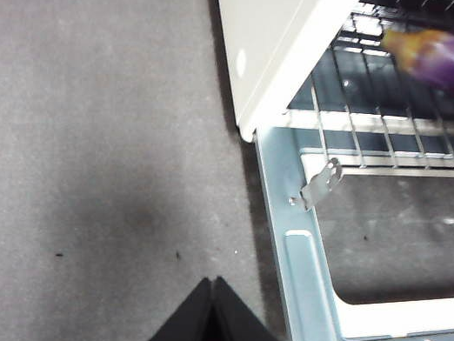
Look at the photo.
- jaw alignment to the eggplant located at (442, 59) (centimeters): right by 17; up by 6
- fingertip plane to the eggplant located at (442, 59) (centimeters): 21
